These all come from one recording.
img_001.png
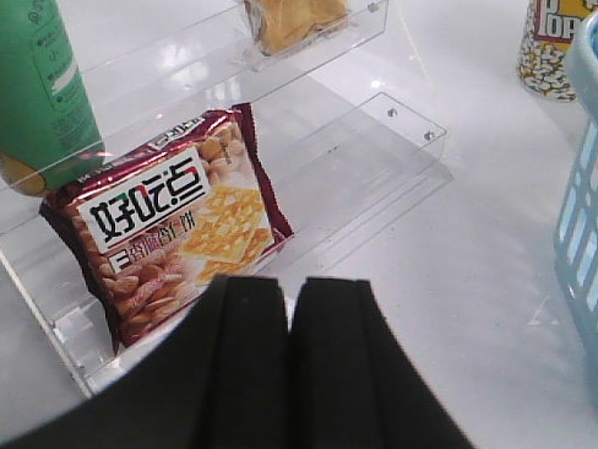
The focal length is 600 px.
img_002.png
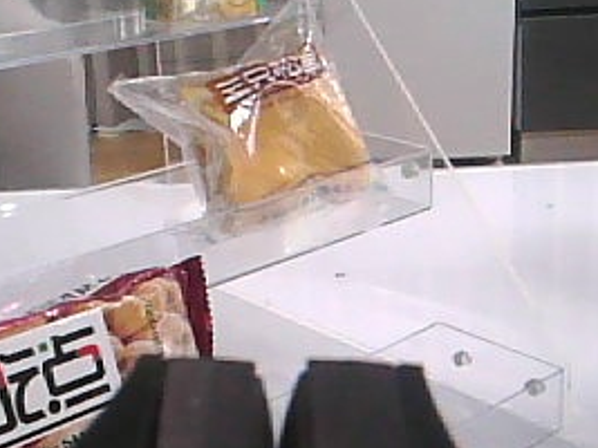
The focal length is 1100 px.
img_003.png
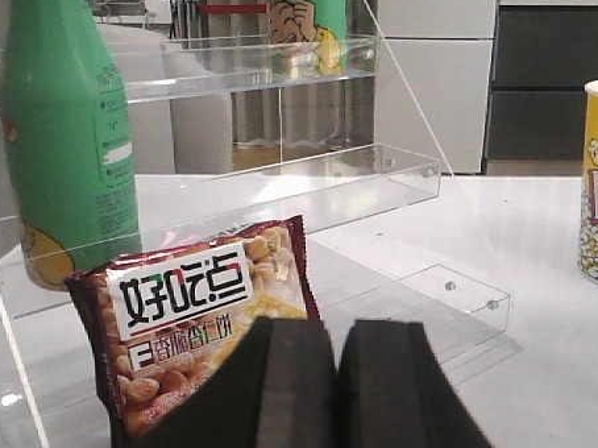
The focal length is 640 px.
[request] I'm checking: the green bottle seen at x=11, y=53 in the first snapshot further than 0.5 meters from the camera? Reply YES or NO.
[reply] NO.
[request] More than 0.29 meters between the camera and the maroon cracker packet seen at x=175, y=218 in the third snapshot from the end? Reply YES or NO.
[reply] YES.
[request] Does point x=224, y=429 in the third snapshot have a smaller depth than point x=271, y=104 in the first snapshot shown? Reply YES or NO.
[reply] YES.
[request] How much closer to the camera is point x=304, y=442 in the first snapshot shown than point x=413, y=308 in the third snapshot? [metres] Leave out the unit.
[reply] 0.483
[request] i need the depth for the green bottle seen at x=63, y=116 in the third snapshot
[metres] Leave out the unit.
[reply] 0.344
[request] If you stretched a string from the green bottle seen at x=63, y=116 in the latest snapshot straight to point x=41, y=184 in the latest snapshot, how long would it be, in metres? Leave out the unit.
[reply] 0.040
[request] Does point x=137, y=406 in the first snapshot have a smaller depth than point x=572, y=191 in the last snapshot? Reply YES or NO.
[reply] YES.
